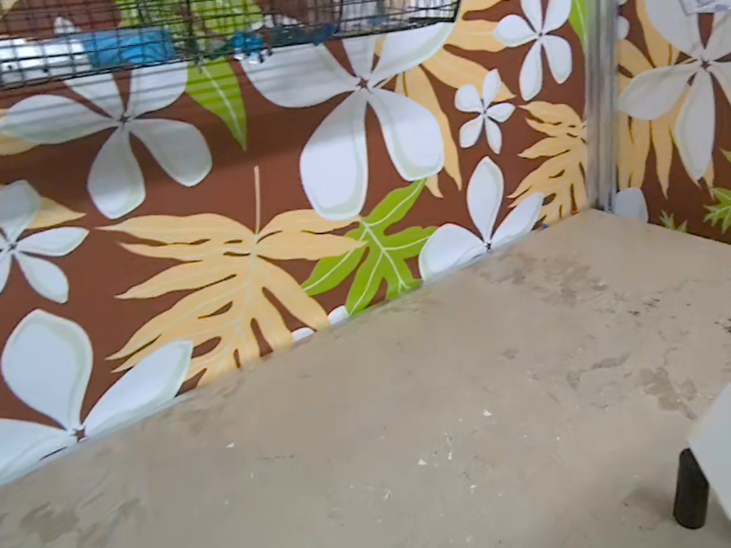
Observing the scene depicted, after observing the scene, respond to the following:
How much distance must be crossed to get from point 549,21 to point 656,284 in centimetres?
36.8

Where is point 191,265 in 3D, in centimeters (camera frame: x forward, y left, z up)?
(62.5, 15.6, 0.5)

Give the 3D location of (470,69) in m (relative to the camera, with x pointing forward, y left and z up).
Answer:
(0.734, -0.133, 0.232)

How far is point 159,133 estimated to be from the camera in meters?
0.58

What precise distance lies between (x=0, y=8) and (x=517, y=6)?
0.52 metres

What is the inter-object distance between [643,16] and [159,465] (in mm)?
750

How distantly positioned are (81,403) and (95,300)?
9.1 centimetres

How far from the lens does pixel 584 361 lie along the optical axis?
524mm

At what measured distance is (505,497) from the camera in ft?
1.33

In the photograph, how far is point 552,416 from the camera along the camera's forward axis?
468 mm

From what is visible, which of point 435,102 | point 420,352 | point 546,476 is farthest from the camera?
point 435,102

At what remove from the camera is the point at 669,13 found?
0.73 metres

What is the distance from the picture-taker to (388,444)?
484 mm

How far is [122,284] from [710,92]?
69.9 cm

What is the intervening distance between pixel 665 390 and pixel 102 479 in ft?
1.51

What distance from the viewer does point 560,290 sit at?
0.65 meters

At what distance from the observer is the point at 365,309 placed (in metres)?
0.74

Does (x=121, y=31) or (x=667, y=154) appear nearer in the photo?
(x=121, y=31)

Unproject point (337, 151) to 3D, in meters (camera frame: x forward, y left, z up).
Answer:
(0.672, 0.022, 0.122)

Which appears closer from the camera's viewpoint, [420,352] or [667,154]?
[420,352]

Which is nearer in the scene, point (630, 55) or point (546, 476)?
point (546, 476)

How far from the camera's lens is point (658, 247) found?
2.278 ft

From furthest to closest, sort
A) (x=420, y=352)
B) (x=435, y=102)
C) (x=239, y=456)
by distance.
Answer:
(x=435, y=102)
(x=420, y=352)
(x=239, y=456)
